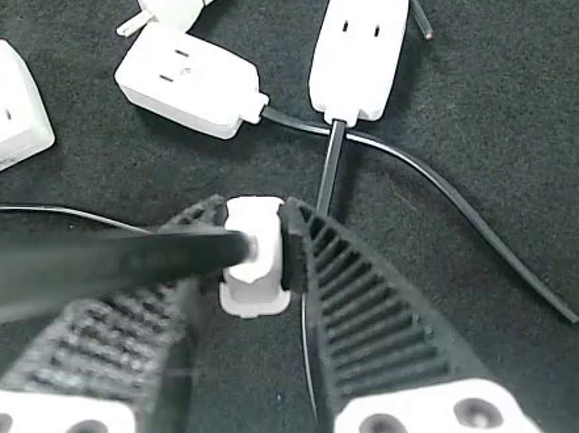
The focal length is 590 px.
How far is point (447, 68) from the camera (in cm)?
22.9
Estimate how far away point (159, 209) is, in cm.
22.0
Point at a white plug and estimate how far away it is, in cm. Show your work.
Location: (257, 264)
Endpoints: (247, 198), (256, 317)
Size in the image = √((256 − 247)² + (317 − 198)²) = 119 px
Actual size ≈ 2.6 cm
Distance = focal length × actual size ÷ size in the image = 590 × 2.6 ÷ 119 = 12.9 cm
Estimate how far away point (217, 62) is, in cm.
22.1
